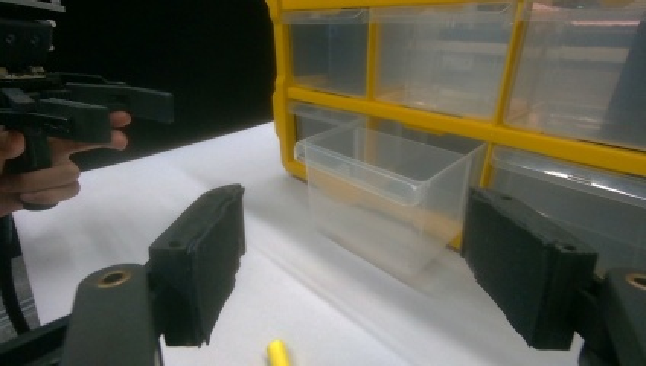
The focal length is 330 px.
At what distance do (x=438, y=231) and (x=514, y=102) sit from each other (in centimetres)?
10.7

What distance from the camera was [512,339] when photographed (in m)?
0.223

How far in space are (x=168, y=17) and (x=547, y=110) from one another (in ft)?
1.707

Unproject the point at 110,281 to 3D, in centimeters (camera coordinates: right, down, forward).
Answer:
(-4.0, 1.9, 6.2)

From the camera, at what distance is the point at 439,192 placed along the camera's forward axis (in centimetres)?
22.2

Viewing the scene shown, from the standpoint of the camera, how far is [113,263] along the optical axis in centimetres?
30.0

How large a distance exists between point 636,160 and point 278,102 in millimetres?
335

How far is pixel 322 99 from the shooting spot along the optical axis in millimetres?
363

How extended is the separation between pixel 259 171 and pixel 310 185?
18.9cm

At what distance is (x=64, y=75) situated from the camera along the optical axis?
0.877ft

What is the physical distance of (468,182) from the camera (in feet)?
0.832

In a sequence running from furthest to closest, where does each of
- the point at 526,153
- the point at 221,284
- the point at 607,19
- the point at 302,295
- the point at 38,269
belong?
the point at 38,269, the point at 302,295, the point at 526,153, the point at 607,19, the point at 221,284

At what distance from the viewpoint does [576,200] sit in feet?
0.731

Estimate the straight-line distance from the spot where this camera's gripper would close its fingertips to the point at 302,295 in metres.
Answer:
0.173

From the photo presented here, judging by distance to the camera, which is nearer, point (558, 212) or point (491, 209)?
point (491, 209)

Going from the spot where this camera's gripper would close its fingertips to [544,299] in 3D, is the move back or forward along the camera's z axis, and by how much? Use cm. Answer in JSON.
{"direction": "back", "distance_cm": 4.5}

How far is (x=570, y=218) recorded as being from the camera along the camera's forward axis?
231mm

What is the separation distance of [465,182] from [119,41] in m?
0.500

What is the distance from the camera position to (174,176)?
1.505 ft

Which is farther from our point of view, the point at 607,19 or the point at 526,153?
the point at 526,153

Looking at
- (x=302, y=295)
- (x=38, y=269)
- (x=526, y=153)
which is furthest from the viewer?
(x=38, y=269)

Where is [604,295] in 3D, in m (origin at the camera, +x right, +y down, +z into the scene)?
(0.052, 0.021, 0.061)

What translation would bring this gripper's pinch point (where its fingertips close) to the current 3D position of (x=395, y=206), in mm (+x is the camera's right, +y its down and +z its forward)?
(41, 10, 115)

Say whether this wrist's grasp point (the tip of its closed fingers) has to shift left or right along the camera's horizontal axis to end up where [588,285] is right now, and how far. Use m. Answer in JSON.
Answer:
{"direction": "right", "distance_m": 0.044}

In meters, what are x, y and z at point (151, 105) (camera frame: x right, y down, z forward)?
(-0.145, -0.065, 0.279)

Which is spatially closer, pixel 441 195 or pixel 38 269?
pixel 441 195

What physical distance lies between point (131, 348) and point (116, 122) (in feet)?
0.940
